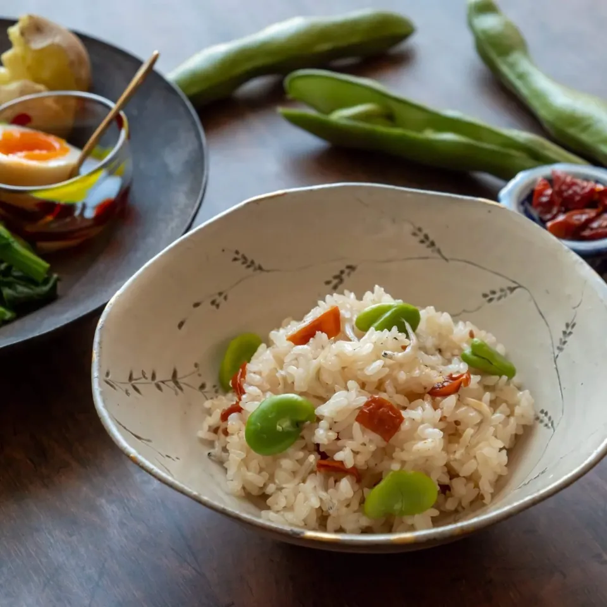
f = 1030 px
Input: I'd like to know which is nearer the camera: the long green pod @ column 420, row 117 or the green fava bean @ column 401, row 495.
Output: the green fava bean
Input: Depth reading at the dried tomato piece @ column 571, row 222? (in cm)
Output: 40.2 cm
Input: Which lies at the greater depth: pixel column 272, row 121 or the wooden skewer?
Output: pixel column 272, row 121
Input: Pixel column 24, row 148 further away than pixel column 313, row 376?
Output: yes
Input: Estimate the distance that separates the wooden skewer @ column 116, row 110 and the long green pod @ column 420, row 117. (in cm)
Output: 13.6 cm
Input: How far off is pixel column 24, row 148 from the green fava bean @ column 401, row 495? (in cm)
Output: 21.9 cm
